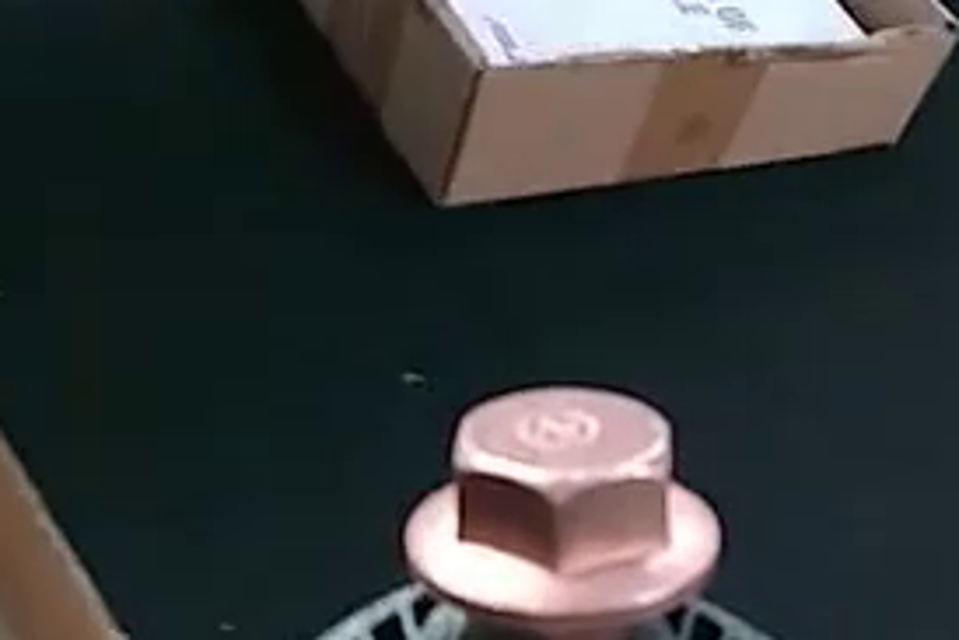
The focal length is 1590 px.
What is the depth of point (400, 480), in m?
0.372
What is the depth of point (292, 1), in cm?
49.0
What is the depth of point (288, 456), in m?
0.363
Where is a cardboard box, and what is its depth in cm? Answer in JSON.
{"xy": [481, 131], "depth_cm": 43.8}
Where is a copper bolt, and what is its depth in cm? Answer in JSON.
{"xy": [565, 536], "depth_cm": 11.3}
